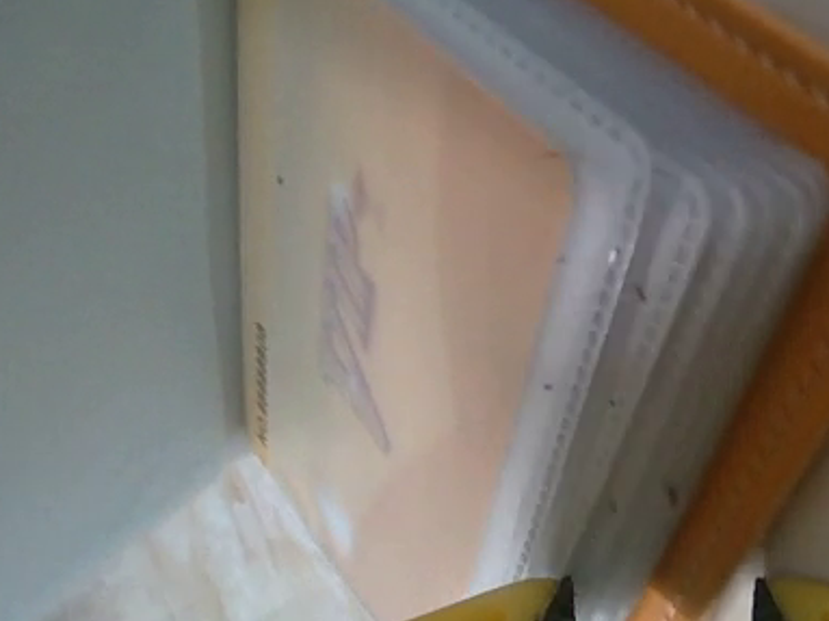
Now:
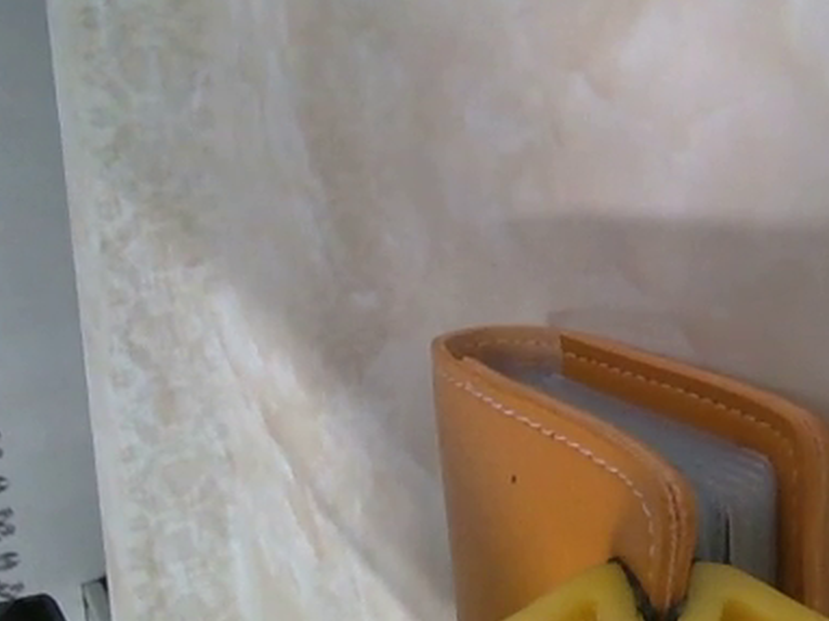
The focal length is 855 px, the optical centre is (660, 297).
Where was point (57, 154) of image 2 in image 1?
out of view
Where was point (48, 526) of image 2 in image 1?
out of view
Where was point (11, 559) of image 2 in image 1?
out of view
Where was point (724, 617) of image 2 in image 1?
on the gripper
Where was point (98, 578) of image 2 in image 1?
out of view
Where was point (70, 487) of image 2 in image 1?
out of view
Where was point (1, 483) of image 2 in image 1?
out of view
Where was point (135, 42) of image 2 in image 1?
out of view
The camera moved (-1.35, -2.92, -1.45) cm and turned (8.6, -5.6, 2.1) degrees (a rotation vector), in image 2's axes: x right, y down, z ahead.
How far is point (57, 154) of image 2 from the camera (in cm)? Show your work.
Same point in image 1: out of view, so can't triangulate
Depth by eye ≈ 51.4 cm
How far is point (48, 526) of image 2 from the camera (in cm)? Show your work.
Same point in image 1: out of view, so can't triangulate
Depth by eye ≈ 57.8 cm
